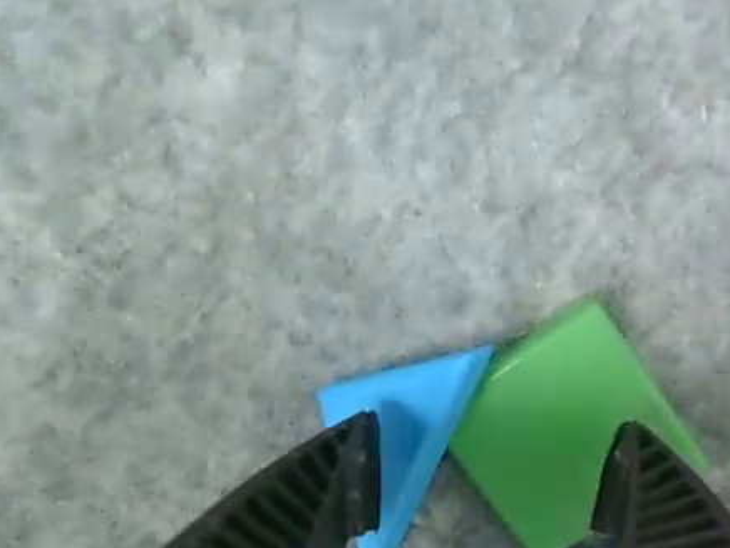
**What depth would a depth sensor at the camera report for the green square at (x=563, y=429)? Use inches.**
5.0 inches, roughly.

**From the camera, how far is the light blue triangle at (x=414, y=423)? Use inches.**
It's 4.8 inches away.

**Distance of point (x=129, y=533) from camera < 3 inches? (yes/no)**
no

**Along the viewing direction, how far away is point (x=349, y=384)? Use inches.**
About 5.1 inches from the camera.

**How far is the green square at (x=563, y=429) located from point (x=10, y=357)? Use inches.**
3.9 inches or so.

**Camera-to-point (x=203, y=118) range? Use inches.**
That's 5.3 inches.

